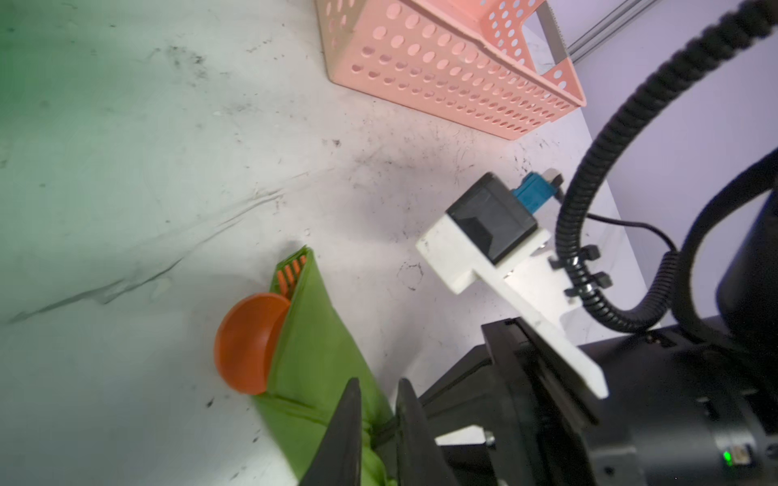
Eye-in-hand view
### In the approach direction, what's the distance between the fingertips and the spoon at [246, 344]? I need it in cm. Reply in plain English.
Projected onto the approach axis, the distance from the fingertips to the spoon at [246, 344] comes to 3.3 cm.

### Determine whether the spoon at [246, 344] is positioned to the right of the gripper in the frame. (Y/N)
N

